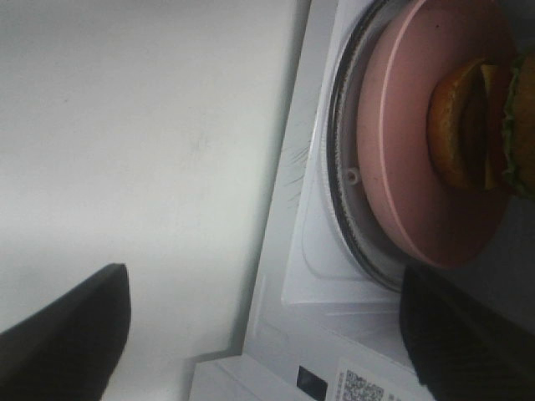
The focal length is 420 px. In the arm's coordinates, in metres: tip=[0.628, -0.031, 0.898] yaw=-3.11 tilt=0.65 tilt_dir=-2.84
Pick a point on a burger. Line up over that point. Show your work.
Burger: at (481, 125)
Where the gripper would land: (107, 196)
Error right in the picture ≈ 0.246 m
Error up in the picture ≈ 0.037 m
Picture right, in the arm's axes = (cos(yaw), sin(yaw)) = (cos(-3.11), sin(-3.11)) = (-1.000, -0.032)
Picture up, in the arm's axes = (-sin(yaw), cos(yaw)) = (0.032, -1.000)
Move = error right × picture right + error up × picture up = 0.246 × (-1.000, -0.032) + 0.037 × (0.032, -1.000) = (-0.245, -0.045) m
Target = tip + move = (0.628, -0.031) + (-0.245, -0.045) = (0.383, -0.076) m
Length of the move = √((-0.245)² + (-0.045)²) = 0.249 m
Lined up before moving (within 0.02 m)? 0.249 ≥ 0.02, so no
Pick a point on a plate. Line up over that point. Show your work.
Plate: at (410, 150)
Where the gripper would land: (107, 196)
Error right in the picture ≈ 0.212 m
Error up in the picture ≈ 0.017 m
Picture right, in the arm's axes = (cos(yaw), sin(yaw)) = (cos(-3.11), sin(-3.11)) = (-1.000, -0.032)
Picture up, in the arm's axes = (-sin(yaw), cos(yaw)) = (0.032, -1.000)
Move = error right × picture right + error up × picture up = 0.212 × (-1.000, -0.032) + 0.017 × (0.032, -1.000) = (-0.211, -0.024) m
Target = tip + move = (0.628, -0.031) + (-0.211, -0.024) = (0.417, -0.055) m
Length of the move = √((-0.211)² + (-0.024)²) = 0.212 m
Lined up before moving (within 0.02 m)? 0.212 ≥ 0.02, so no
